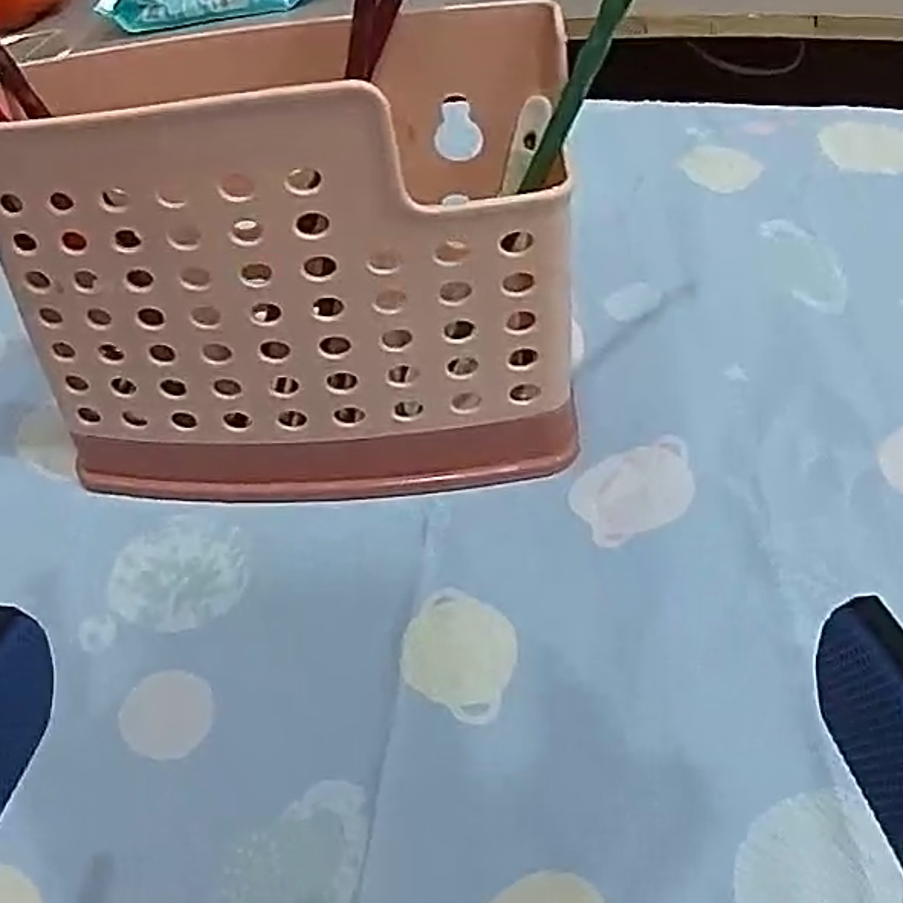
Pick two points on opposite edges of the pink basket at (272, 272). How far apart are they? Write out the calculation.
True size ≈ 16.0 cm
Opposite edges: (253, 25), (293, 499)
Size in pixels = √((293 − 253)² + (499 − 25)²) = 476 px
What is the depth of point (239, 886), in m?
0.218
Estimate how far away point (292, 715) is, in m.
0.258
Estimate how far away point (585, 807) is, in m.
0.226
